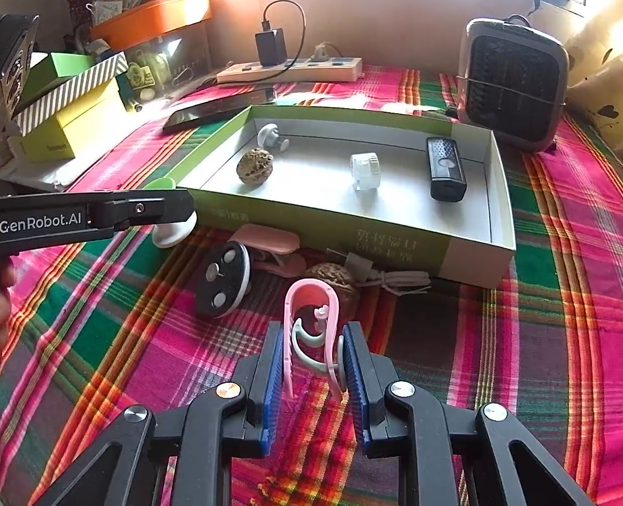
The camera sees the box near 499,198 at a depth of 183 mm.
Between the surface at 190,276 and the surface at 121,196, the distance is 87 mm.
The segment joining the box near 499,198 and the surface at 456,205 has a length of 35 mm.
